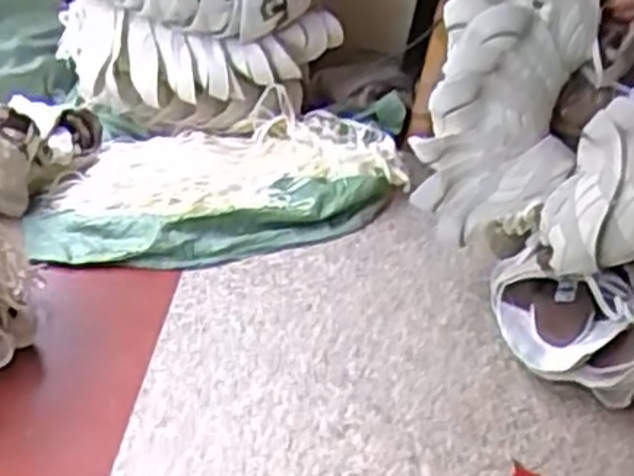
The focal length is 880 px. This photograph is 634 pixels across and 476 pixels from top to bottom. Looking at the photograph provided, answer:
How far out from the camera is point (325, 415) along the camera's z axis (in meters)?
1.141

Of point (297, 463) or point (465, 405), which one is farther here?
point (465, 405)

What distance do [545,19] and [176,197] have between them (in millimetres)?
632

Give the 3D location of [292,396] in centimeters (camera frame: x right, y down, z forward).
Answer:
(-3.3, 21.3, 116.9)

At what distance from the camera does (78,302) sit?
130.6cm

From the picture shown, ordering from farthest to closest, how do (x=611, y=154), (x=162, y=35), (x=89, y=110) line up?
(x=89, y=110) → (x=162, y=35) → (x=611, y=154)

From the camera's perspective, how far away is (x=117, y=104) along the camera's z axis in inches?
62.54

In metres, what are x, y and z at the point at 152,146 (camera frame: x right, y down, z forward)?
(-0.297, -0.164, 1.580)

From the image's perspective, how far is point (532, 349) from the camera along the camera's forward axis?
4.058 feet

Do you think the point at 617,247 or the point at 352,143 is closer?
the point at 617,247

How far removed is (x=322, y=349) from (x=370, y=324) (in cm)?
9.6

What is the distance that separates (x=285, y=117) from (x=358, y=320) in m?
0.416

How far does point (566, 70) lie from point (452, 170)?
0.203 m

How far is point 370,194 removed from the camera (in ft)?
4.976

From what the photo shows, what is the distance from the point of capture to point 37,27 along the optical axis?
169.9cm

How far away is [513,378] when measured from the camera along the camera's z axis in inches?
49.48

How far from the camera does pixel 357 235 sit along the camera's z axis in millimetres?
1467

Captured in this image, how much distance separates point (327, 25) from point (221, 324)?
51.1 centimetres

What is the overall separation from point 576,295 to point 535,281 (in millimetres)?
61

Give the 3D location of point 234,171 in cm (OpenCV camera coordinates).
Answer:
(-14.3, -11.3, 151.5)

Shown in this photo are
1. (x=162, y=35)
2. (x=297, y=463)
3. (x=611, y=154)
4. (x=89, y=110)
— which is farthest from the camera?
(x=89, y=110)

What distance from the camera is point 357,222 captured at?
1489 mm

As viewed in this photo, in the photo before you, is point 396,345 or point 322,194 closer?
point 396,345
